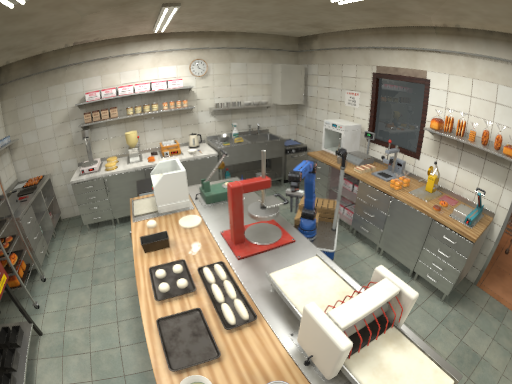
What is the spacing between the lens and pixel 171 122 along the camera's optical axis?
3918mm

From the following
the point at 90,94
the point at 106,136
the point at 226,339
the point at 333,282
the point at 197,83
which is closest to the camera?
the point at 226,339

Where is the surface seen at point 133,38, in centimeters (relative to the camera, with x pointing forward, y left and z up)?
(310.3, 183.9, 230.4)

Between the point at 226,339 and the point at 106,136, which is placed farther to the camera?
the point at 106,136

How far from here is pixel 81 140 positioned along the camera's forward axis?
3336 mm

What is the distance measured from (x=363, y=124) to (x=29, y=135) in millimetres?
5128

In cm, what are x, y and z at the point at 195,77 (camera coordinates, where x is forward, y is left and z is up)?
(379.4, 97.1, 183.7)

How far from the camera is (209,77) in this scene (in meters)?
3.892

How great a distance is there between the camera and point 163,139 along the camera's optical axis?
3967mm

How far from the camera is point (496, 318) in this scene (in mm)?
1648

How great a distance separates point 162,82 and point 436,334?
452.6cm

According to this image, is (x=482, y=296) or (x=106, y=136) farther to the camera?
(x=106, y=136)

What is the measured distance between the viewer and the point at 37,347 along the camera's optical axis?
1490 mm

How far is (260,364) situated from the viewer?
3.144 ft

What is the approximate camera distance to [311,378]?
880 millimetres

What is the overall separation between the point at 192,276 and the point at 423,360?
4.351 feet

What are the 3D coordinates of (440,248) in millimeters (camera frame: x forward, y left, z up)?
(2017, -1784, -546)

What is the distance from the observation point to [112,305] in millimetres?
2149

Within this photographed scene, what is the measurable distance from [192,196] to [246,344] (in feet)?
5.426

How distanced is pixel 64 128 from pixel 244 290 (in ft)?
12.138

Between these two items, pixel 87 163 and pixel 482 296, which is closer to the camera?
pixel 482 296

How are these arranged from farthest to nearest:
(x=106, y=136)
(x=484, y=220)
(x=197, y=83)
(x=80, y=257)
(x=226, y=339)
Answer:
(x=197, y=83), (x=106, y=136), (x=80, y=257), (x=484, y=220), (x=226, y=339)

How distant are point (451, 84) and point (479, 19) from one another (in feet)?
2.854
